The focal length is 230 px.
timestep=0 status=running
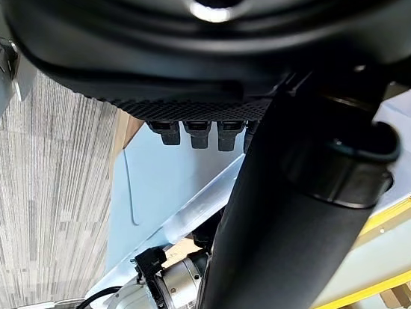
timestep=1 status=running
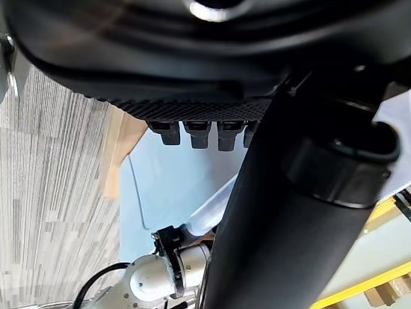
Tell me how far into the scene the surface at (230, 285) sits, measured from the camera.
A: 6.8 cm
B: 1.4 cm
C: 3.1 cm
A
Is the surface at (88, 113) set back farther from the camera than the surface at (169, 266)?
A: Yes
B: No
A
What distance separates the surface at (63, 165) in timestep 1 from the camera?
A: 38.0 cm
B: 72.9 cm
B
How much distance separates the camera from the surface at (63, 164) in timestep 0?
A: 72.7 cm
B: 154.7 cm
A
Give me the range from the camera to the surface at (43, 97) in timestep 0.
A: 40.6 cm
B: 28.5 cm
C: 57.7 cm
C
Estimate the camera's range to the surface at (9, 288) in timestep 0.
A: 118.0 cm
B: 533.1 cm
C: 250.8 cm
A
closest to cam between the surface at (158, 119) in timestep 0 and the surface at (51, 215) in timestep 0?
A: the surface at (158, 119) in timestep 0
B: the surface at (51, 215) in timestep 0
A
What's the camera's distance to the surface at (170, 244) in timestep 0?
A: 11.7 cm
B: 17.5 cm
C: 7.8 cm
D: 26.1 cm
D
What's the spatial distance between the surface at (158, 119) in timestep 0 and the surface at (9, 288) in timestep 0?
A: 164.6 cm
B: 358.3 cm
A
